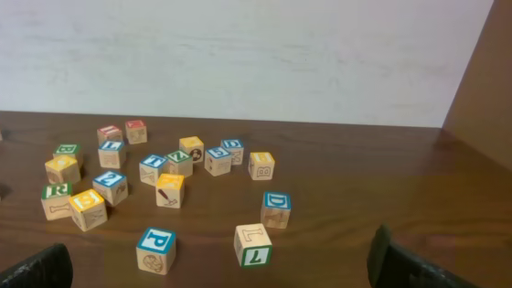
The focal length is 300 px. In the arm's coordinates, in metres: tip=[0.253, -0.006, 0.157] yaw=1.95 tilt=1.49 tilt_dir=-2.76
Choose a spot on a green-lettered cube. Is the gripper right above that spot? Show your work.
Green-lettered cube: pixel (253, 244)
Going straight down, the gripper lands: below the image
Gap right in the image ≈ 0.038 m
Gap up in the image ≈ 0.146 m
Image right, in the arm's axes = (cos(yaw), sin(yaw)) = (cos(1.95), sin(1.95)) = (-0.370, 0.929)
Image up, in the arm's axes = (-sin(yaw), cos(yaw)) = (-0.929, -0.370)
Move = gap right * image right + gap up * image up = 0.038 * (-0.370, 0.929) + 0.146 * (-0.929, -0.370) = (-0.150, -0.019) m
Target = tip + move = (0.253, -0.006) + (-0.150, -0.019) = (0.103, -0.025) m
Distance to move = sqrt((-0.150)^2 + (-0.019)^2) = 0.151 m
Lined up (within 0.02 m)? 0.151 >= 0.02, so no
